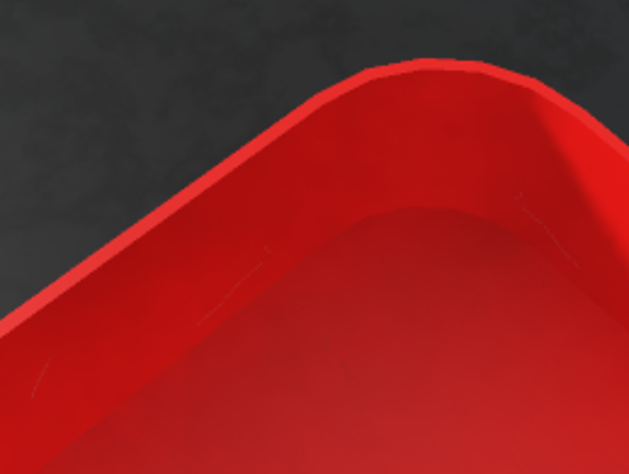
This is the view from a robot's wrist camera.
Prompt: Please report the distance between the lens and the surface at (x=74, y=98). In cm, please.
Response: 22.5 centimeters

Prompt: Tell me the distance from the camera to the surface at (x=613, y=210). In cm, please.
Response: 16.9 centimeters

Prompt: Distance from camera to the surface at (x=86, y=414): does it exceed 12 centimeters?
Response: yes

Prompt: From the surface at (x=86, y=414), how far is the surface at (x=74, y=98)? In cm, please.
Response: 7.8 centimeters

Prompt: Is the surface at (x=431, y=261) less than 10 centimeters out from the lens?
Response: no

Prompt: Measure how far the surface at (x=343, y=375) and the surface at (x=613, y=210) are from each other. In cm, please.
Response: 6.1 centimeters

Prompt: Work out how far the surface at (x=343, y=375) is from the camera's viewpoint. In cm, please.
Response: 18.8 centimeters

